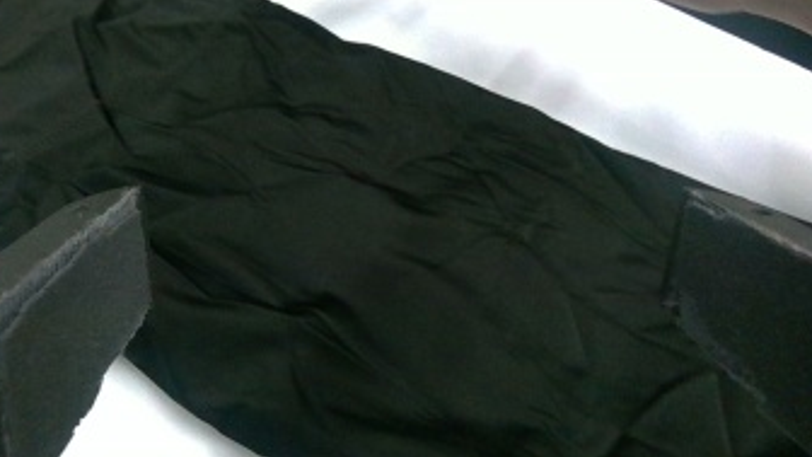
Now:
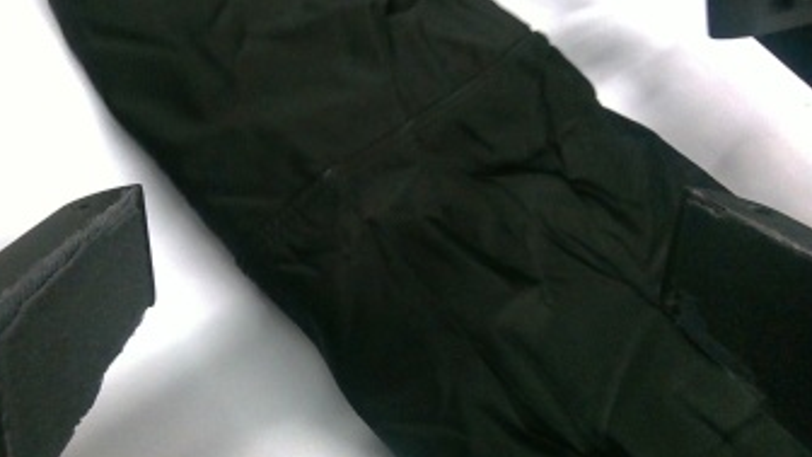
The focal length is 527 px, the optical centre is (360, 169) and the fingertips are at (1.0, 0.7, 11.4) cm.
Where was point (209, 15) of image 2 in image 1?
out of view
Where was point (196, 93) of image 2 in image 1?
out of view
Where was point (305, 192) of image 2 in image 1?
out of view
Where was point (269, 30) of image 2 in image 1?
out of view
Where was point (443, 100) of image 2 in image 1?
[156, 75]
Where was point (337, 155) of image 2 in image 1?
[22, 141]
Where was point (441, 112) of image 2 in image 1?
[154, 85]
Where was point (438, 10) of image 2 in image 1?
[162, 5]
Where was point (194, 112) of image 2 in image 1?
out of view
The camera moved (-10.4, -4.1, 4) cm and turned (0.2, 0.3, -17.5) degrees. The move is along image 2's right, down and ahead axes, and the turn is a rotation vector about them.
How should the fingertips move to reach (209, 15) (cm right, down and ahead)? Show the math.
In image 1: out of view, so can't triangulate
Estimated depth ≈ 17.6 cm
Right of the camera = (x - centre x) × depth / focal length = (209 - 360) × 17.6 / 527 = -5.0 cm
Down from the camera = (y - centre y) × depth / focal length = (15 - 169) × 17.6 / 527 = -5.1 cm
Offset = (right, down, depth) - fingertips = (-5.0, -5.1, 17.6) - (1.0, 0.7, 11.4) = (-6.0, -5.8, 6.2) cm
Is that point where the fingertips would close? no
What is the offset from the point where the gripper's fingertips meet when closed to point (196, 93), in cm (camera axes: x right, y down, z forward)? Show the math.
In image 1: out of view, so can't triangulate
Estimated depth ≈ 15.4 cm
Right of the camera = (x - centre x) × depth / focal length = (196 - 360) × 15.4 / 527 = -4.8 cm
Down from the camera = (y - centre y) × depth / focal length = (93 - 169) × 15.4 / 527 = -2.2 cm
Offset = (right, down, depth) - fingertips = (-4.8, -2.2, 15.4) - (1.0, 0.7, 11.4) = (-5.8, -2.9, 4.0) cm
Is that point where the fingertips would close? no
